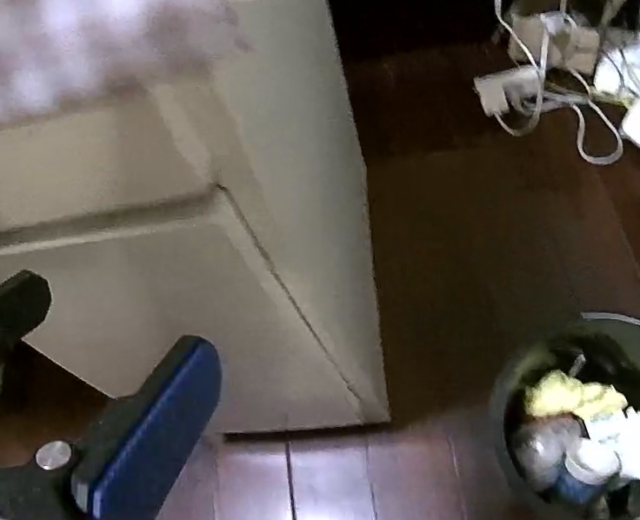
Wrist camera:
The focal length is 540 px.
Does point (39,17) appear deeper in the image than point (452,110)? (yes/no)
no
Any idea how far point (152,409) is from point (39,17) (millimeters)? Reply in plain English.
distance from point (152,409) to point (39,17) is roughly 160 mm
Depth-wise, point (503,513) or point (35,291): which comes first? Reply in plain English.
Of point (503,513) and point (35,291), the lower depth value goes to point (35,291).
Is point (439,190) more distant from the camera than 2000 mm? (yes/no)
no
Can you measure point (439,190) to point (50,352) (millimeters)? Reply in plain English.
The distance of point (439,190) from point (50,352) is about 719 mm.
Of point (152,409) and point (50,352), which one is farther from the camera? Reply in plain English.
In terms of distance to the camera, between point (50,352) and point (152,409) the larger belongs to point (50,352).
